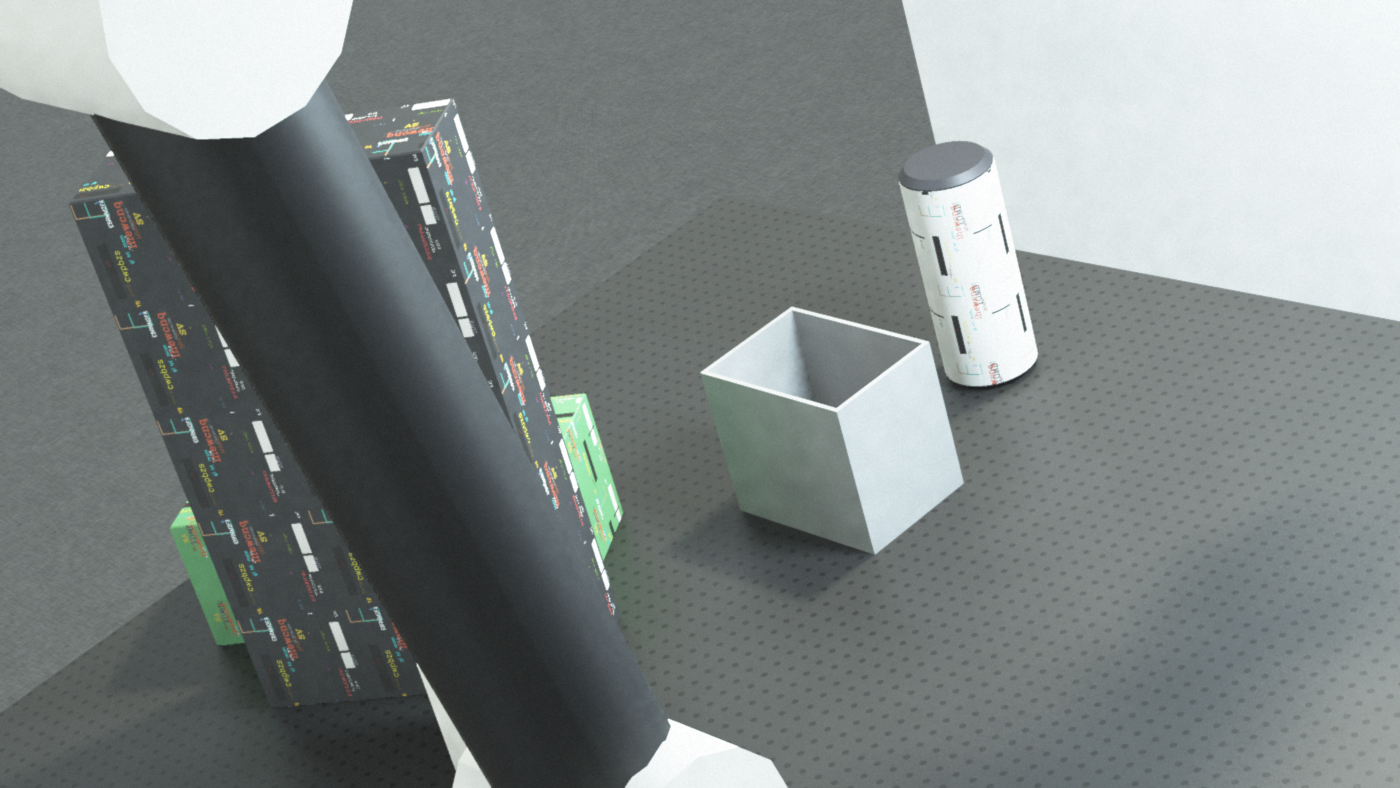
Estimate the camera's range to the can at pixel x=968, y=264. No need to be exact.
1.6 meters.
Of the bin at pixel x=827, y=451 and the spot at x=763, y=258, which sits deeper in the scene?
The spot at x=763, y=258.
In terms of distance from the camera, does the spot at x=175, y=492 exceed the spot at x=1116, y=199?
Yes.
